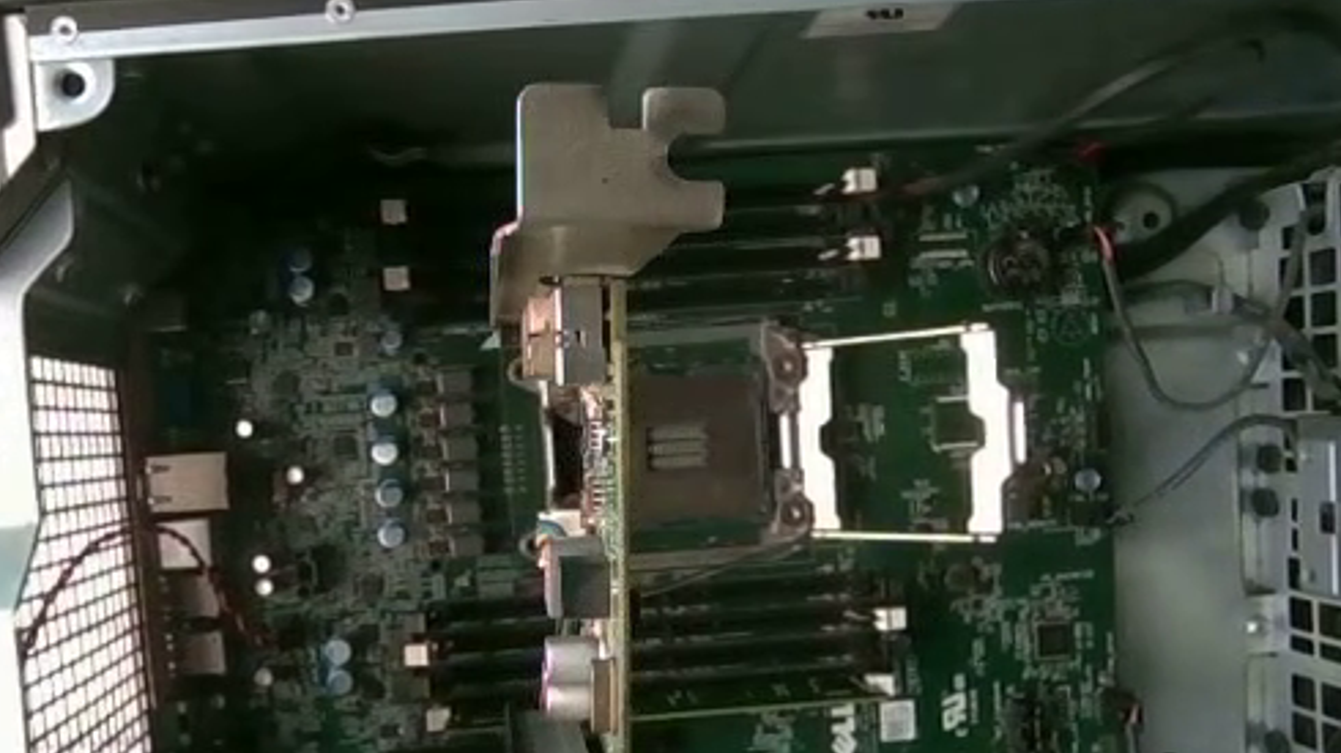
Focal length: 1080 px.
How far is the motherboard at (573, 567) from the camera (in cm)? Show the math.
Actual size ≈ 28.9 cm
Edges: (224, 580), (1111, 549)
Apparent size = √((1111 - 224)² + (580 - 549)²) = 888 px
Distance from the camera = focal length × actual size / apparent size = 1080 × 28.9 / 888 = 35.1 cm
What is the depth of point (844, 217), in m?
0.330
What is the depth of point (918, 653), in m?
0.352
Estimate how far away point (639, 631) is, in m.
0.348
